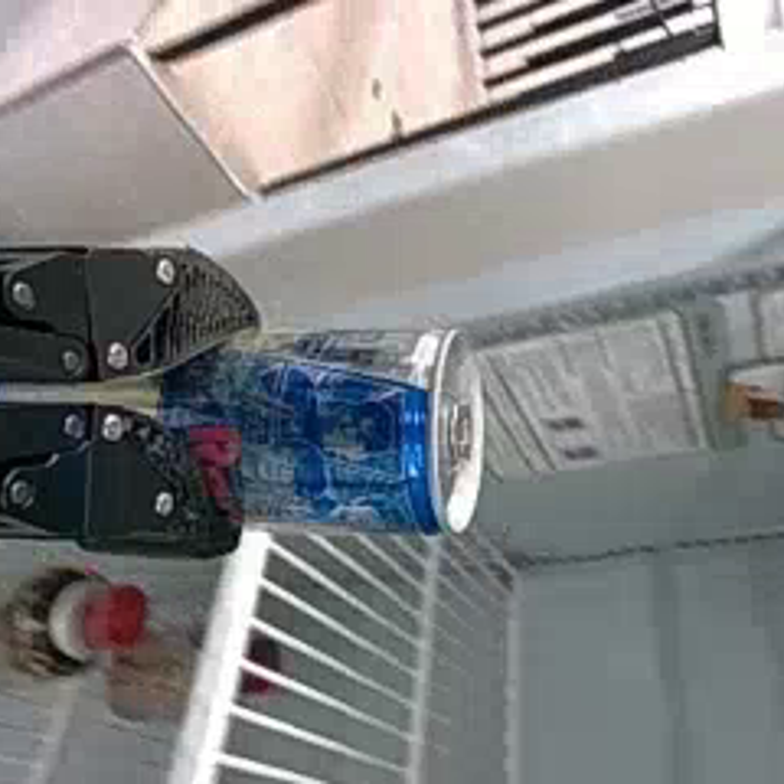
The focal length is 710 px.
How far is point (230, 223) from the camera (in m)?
0.346
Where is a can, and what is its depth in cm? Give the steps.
Position in the image: (334, 416)
Edges: (320, 334), (320, 524)
Apparent size = 524 - 334 = 190 px
Physical size ≈ 4.9 cm
Depth = focal length × physical size / apparent size = 710 × 4.9 / 190 = 18.3 cm
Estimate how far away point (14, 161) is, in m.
1.209
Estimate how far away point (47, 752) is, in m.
0.478
